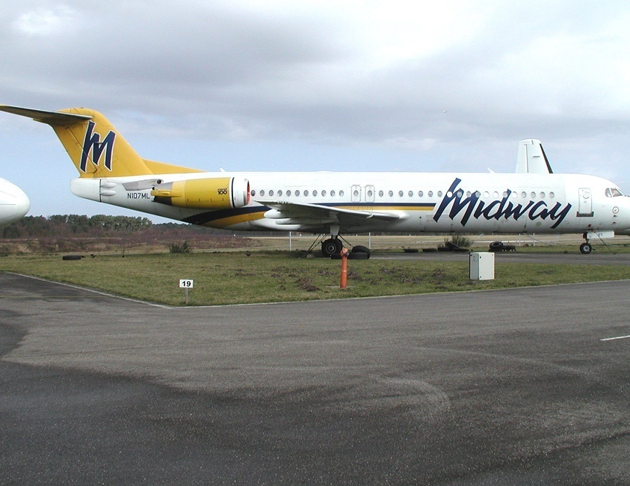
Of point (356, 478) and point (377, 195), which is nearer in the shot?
point (356, 478)

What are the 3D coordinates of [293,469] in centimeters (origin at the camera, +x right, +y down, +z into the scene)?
(-13, 141, 363)

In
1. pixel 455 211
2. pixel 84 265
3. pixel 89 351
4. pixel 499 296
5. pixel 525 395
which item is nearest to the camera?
pixel 525 395

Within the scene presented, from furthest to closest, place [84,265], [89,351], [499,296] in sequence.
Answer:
1. [84,265]
2. [499,296]
3. [89,351]

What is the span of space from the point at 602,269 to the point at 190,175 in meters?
18.4

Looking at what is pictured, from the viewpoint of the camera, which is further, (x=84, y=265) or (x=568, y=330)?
(x=84, y=265)

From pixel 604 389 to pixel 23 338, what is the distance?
7.18 m

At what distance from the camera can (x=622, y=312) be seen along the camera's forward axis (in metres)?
9.73

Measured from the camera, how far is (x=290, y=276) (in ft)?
56.4

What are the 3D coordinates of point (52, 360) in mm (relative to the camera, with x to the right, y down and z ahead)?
(-2951, 1317, 6658)

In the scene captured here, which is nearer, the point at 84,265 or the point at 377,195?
the point at 84,265

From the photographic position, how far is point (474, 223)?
89.5 ft

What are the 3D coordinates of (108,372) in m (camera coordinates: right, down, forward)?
(-2.11, 1.33, 6.03)

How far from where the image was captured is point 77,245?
125 ft

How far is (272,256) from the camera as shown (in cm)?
2708

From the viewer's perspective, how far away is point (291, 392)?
5247 millimetres

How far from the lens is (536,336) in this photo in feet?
25.4

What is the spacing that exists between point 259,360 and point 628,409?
370 centimetres

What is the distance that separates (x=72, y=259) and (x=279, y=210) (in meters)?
8.91

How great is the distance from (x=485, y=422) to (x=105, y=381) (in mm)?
3568

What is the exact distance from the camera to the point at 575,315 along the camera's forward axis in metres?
9.51

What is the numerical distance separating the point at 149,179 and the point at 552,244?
29.2 metres

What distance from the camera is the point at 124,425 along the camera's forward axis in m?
4.45
